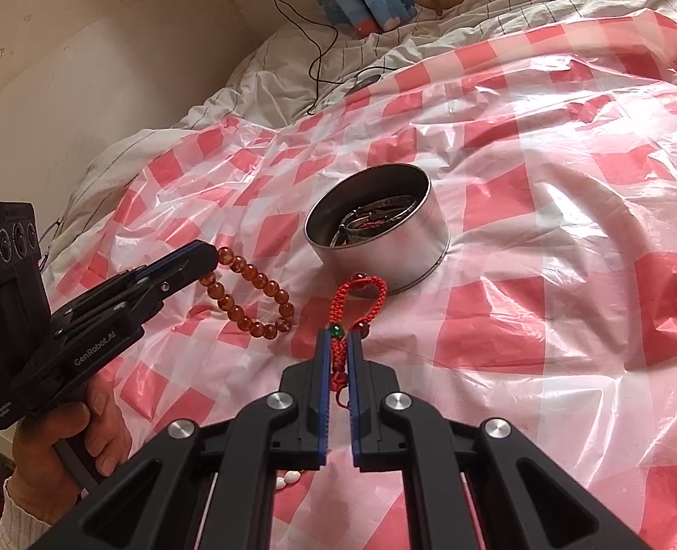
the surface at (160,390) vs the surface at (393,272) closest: The surface at (393,272)
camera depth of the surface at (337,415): 172 millimeters
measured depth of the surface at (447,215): 231 millimeters
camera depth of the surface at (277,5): 741 millimeters
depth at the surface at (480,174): 236 millimeters
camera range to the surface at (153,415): 272 millimeters
